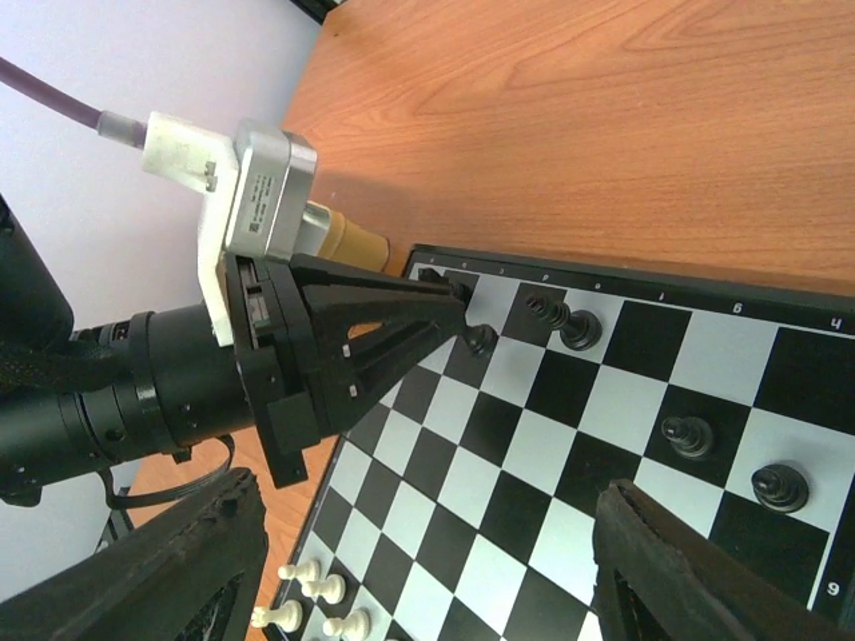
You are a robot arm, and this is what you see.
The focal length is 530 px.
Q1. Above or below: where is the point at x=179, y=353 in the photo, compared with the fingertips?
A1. above

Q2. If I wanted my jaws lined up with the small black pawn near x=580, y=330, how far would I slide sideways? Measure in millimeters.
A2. 66 to the right

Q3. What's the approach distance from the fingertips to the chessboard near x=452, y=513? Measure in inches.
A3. 4.8

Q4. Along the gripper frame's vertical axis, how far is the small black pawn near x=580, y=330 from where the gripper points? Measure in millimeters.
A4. 42 down

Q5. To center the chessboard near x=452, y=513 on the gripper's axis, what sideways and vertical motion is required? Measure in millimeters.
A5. 10 to the right and 140 down

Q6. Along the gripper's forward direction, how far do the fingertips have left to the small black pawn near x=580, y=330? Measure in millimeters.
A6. 139

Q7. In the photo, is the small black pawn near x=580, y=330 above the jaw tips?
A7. yes

